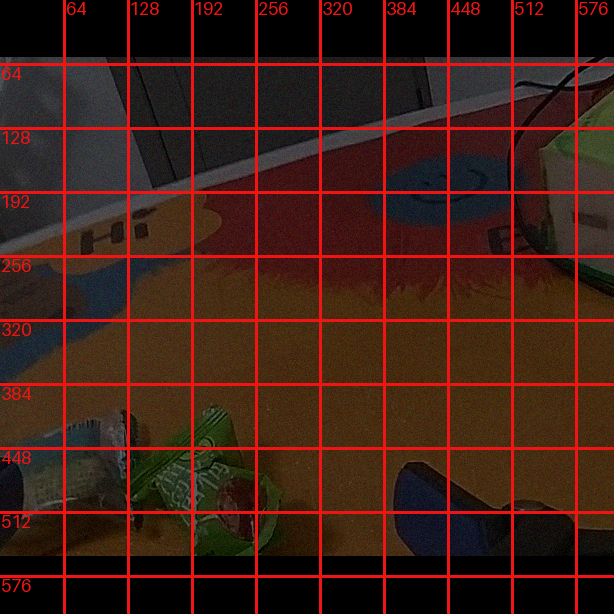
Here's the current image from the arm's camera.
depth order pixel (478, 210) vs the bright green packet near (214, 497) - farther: pixel (478, 210)
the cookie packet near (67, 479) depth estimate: 21.9 cm
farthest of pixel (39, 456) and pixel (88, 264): pixel (88, 264)
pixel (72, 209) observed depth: 184.5 cm
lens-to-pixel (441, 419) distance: 23.7 cm
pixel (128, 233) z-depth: 42.7 cm
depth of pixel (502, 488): 20.6 cm
